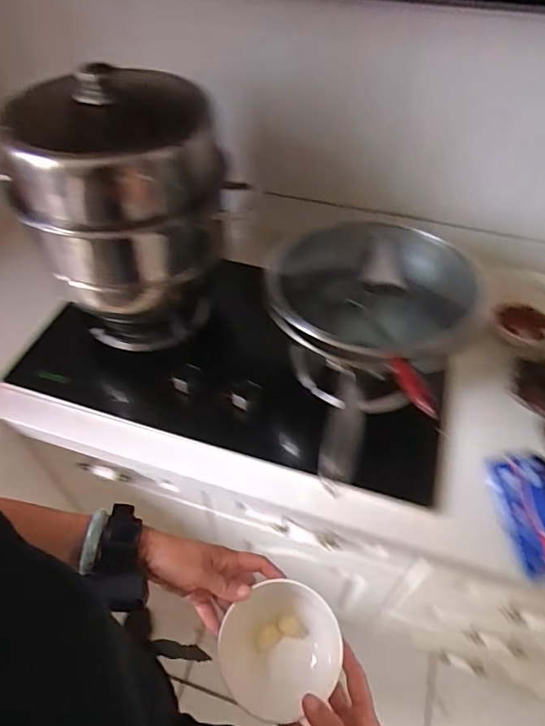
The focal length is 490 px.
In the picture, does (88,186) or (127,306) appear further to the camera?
(127,306)

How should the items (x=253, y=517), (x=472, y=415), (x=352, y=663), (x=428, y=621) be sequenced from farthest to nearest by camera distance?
(x=428, y=621), (x=253, y=517), (x=472, y=415), (x=352, y=663)

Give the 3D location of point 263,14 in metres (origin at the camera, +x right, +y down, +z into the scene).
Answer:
(-0.014, -0.534, 0.742)

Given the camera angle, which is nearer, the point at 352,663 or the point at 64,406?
the point at 352,663

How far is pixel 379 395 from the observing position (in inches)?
32.21

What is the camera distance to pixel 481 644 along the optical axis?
3.149 feet

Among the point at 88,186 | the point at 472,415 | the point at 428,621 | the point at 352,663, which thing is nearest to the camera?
the point at 352,663

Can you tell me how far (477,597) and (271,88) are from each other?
96.7cm

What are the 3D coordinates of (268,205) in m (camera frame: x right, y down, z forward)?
(-0.008, -0.339, 1.042)

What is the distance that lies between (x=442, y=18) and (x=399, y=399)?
56.0cm

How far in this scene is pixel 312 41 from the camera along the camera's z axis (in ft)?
2.527

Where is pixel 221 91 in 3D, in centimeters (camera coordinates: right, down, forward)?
(-9.8, -51.9, 92.6)

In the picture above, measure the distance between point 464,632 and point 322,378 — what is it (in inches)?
23.78

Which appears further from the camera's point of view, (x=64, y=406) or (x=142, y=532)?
(x=64, y=406)

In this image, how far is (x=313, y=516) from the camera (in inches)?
28.09

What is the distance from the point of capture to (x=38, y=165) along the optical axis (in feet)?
1.990

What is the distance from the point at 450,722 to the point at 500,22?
4.717 feet

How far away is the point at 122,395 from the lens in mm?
975

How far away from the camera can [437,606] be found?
0.939m

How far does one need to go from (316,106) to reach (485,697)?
4.598 ft

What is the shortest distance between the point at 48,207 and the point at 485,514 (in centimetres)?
74.8

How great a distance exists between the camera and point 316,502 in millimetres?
717

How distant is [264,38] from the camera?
78.8cm
